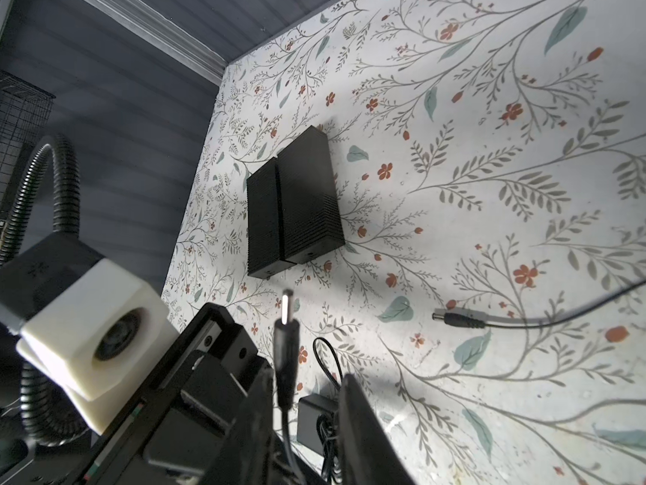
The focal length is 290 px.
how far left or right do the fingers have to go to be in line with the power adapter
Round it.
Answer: Right: 1 cm
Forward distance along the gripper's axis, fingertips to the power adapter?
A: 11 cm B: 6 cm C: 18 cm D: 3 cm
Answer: A
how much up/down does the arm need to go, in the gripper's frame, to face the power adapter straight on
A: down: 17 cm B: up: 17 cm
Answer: A
